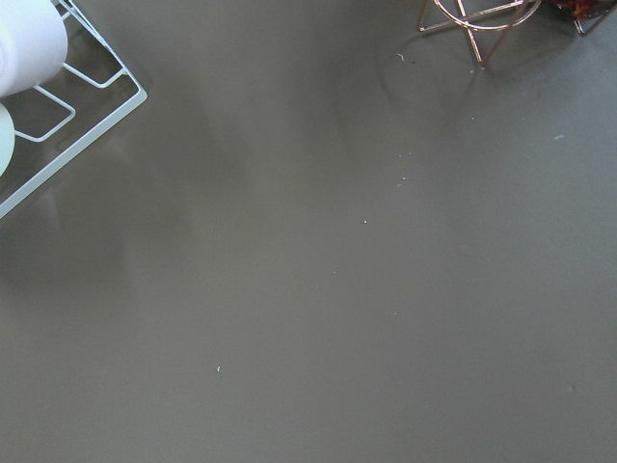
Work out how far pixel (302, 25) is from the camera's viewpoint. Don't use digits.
thirty-nine centimetres
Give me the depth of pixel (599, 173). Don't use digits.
thirty-seven centimetres
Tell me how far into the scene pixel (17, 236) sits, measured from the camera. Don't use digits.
thirty-nine centimetres
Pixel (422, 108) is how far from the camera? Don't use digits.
thirty-eight centimetres
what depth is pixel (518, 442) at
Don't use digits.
thirty-five centimetres
